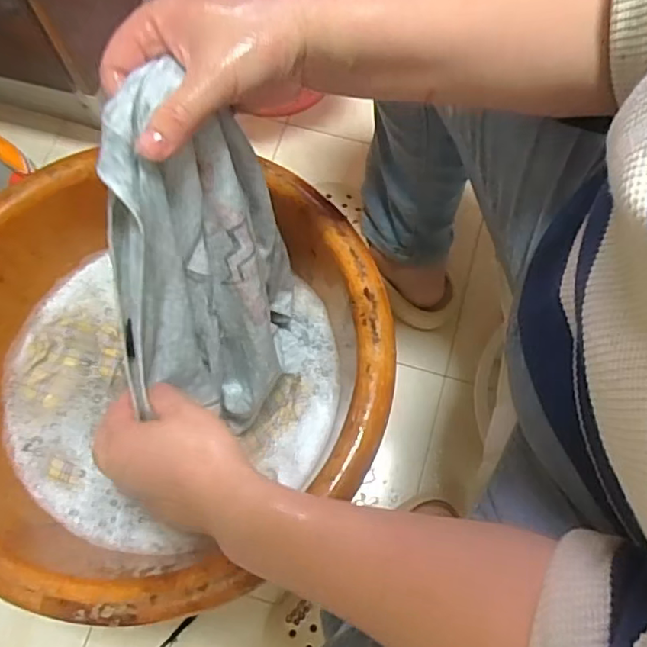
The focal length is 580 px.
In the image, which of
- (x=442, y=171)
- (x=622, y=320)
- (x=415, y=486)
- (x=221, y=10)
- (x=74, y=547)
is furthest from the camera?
(x=415, y=486)

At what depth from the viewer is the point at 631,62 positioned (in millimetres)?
299

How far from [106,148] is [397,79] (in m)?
0.17

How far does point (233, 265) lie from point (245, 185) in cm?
5.4

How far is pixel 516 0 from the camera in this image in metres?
0.31

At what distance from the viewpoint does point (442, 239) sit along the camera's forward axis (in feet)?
2.07

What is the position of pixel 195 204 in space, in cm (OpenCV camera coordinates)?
(-7.7, -7.2, 35.8)

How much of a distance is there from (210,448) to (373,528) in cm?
10.3

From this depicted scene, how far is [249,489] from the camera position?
0.31 m

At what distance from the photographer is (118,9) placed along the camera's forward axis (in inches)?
27.48

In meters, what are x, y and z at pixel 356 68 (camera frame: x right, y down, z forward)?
(0.019, -0.143, 0.331)

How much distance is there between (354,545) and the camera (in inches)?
11.25

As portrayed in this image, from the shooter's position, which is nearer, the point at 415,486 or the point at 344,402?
the point at 344,402

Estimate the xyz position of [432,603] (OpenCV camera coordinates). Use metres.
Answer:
(0.051, 0.130, 0.263)

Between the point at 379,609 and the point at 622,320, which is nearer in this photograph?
the point at 622,320

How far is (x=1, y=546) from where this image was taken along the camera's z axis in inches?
16.28

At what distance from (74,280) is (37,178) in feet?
0.39

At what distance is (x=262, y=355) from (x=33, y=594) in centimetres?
22.5

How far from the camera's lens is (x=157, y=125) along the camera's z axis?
30.0cm

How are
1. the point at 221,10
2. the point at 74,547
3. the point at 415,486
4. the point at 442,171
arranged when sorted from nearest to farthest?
the point at 221,10 → the point at 74,547 → the point at 442,171 → the point at 415,486

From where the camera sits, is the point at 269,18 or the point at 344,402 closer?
the point at 269,18

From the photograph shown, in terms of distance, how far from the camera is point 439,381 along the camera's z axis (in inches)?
27.59

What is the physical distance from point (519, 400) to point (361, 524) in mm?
126
